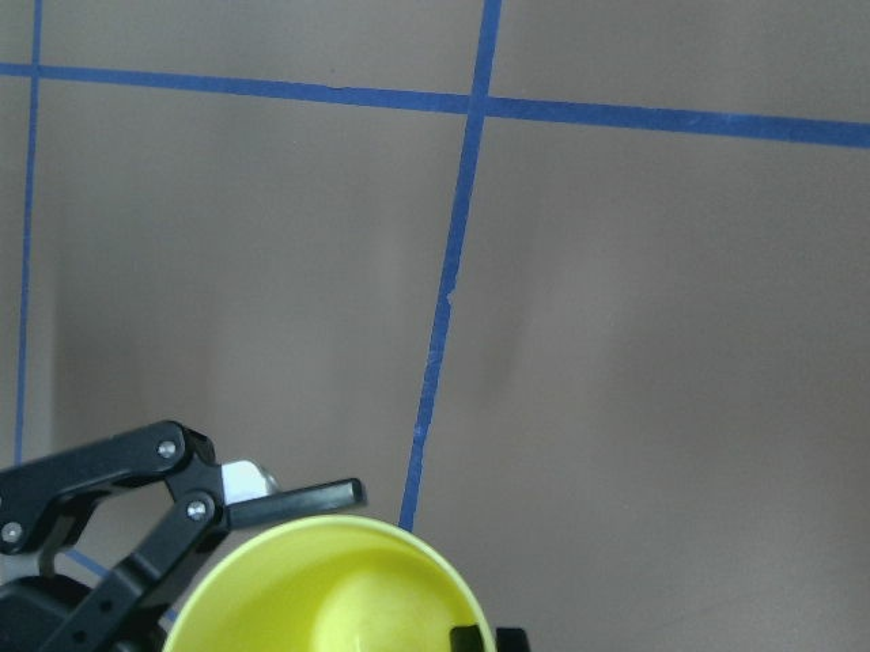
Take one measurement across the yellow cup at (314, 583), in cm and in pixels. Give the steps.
Real span ≈ 7.1 cm
Opposite edges: (201, 583), (465, 583)
Span in the image = 465 - 201 = 264 px
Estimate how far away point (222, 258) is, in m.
0.431
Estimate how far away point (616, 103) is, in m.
0.302
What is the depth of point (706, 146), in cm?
28.6
